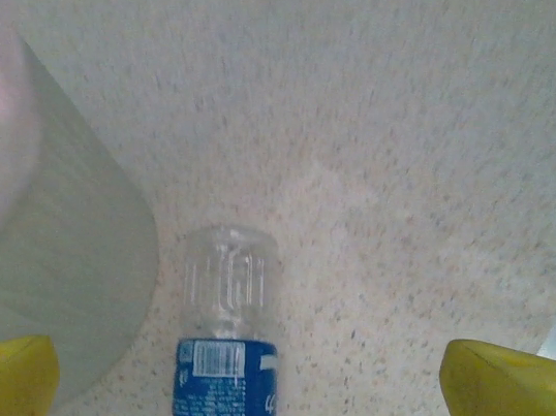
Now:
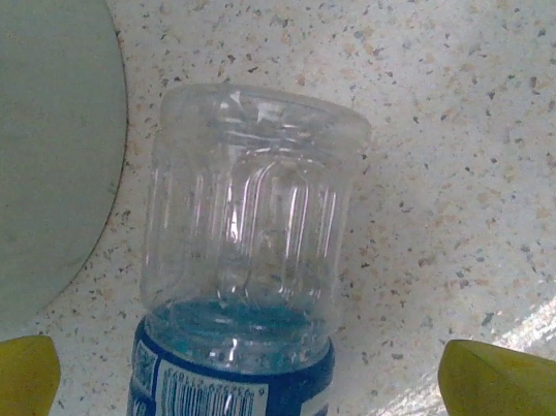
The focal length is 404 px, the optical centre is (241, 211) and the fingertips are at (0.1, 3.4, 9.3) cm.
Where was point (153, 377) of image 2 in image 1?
[192, 350]
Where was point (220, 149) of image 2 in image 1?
[217, 248]
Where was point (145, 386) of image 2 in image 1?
[187, 357]
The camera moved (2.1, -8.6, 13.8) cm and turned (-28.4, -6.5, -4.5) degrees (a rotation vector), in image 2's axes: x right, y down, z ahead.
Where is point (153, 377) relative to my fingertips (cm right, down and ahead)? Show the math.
Match in image 1: (192, 350)
Lens distortion: small
With the camera's turn undone = (192, 350) rotated by (28.4, 6.5, 4.5) degrees = (238, 141)
Shift in y = 141 − 377 = -236 px
Pixels from centre = 141 − 211 = -70 px
Depth = (focal length × move down − pixels from centre × move ahead) ÷ shift = (404 × (-8.6) − (-70) × 13.8) ÷ (-236) = (-3474.4 − (-966)) ÷ (-236) = -2508.4 ÷ (-236) = 10.6 cm
Right of the camera = (x − centre x) × depth ÷ focal length = (153 − 241) × 10.6 ÷ 404 = -2.3 cm
Down from the camera = (y − centre y) × depth ÷ focal length = (377 − 211) × 10.6 ÷ 404 = 4.4 cm
From the fingertips = (right, down, depth) − fingertips = (-2.3, 4.4, 10.6) − (0.1, 3.4, 9.3) = (-2.4, 1.0, 1.3) cm
Between the fingers? maybe
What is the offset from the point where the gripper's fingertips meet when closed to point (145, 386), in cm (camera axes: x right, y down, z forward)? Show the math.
Match in image 1: (187, 357)
Lens distortion: small
With the camera's turn undone = (187, 357) rotated by (28.4, 6.5, 4.5) degrees = (233, 147)
Shift in y = 147 − 386 = -239 px
Pixels from centre = 147 − 211 = -64 px
Depth = (focal length × move down − pixels from centre × move ahead) ÷ shift = (404 × (-8.6) − (-64) × 13.8) ÷ (-239) = (-3474.4 − (-883.2)) ÷ (-239) = -2591.2 ÷ (-239) = 10.8 cm
Right of the camera = (x − centre x) × depth ÷ focal length = (145 − 241) × 10.8 ÷ 404 = -2.6 cm
Down from the camera = (y − centre y) × depth ÷ focal length = (386 − 211) × 10.8 ÷ 404 = 4.7 cm
From the fingertips = (right, down, depth) − fingertips = (-2.6, 4.7, 10.8) − (0.1, 3.4, 9.3) = (-2.7, 1.3, 1.5) cm
Between the fingers? no
